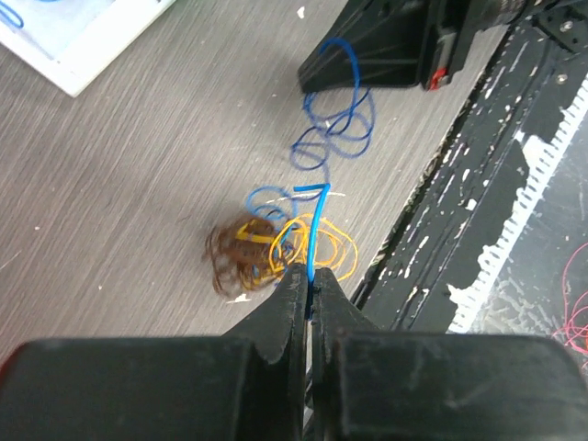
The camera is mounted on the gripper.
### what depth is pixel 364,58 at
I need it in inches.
Around 10.0 in

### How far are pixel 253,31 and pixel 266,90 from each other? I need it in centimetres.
Around 5.4 cm

